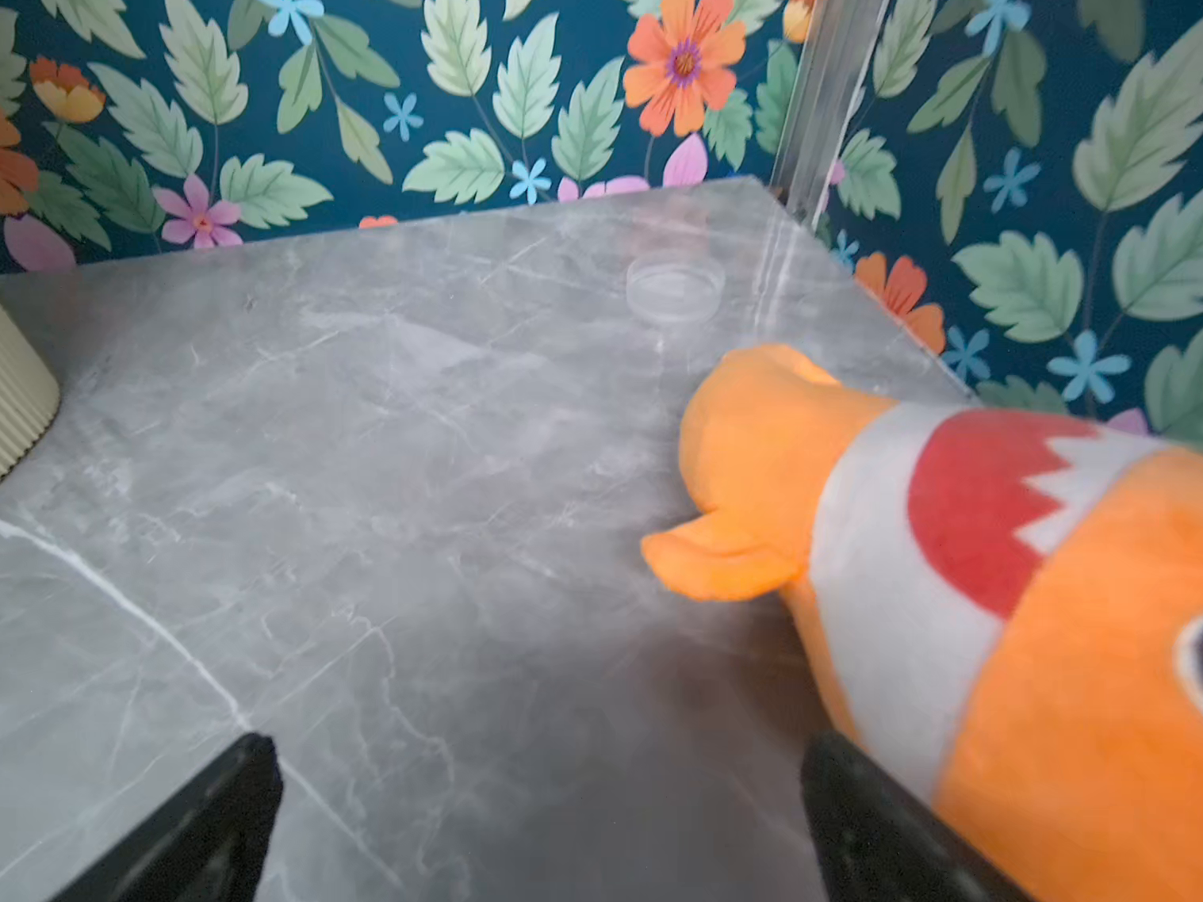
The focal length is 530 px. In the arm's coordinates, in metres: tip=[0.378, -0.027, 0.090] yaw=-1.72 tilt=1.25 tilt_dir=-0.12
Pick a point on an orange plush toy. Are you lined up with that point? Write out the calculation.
Orange plush toy: pixel (973, 588)
Where the gripper would land if lowered straight down: (548, 861)
Offset right in the image ≈ 0.089 m
Offset up in the image ≈ 0.028 m
Image right, in the arm's axes = (cos(yaw), sin(yaw)) = (cos(-1.72), sin(-1.72)) = (-0.149, -0.989)
Image up, in the arm's axes = (-sin(yaw), cos(yaw)) = (0.989, -0.149)
Move = offset right · image right + offset up · image up = 0.089 · (-0.149, -0.989) + 0.028 · (0.989, -0.149) = (0.014, -0.092) m
Goal = tip + move = (0.378, -0.027) + (0.014, -0.092) = (0.392, -0.119) m
Length of the move = √(0.014² + (-0.092)²) = 0.093 m
Lined up (within 0.02 m)? 0.093 ≥ 0.02, so no
